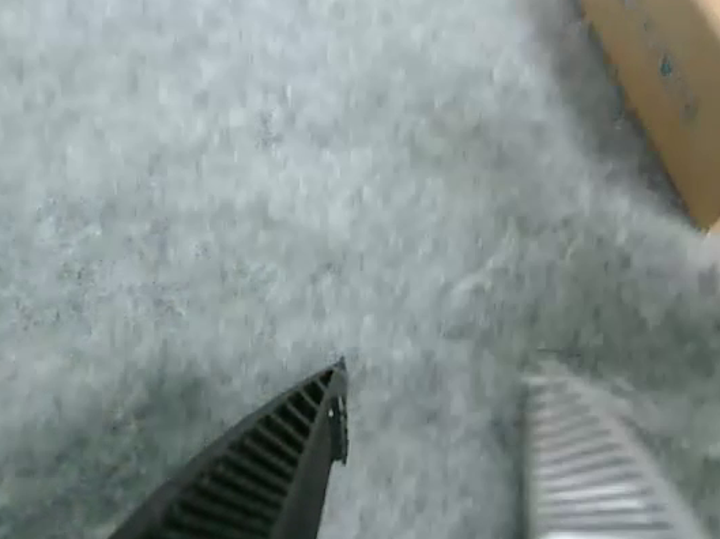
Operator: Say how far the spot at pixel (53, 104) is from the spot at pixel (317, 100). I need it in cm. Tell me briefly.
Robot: Just about 9.9cm.
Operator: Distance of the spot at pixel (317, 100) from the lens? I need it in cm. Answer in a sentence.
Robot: It's roughly 24.9cm from the lens.
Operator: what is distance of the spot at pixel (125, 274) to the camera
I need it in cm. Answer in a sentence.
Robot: It's 19.4cm away.
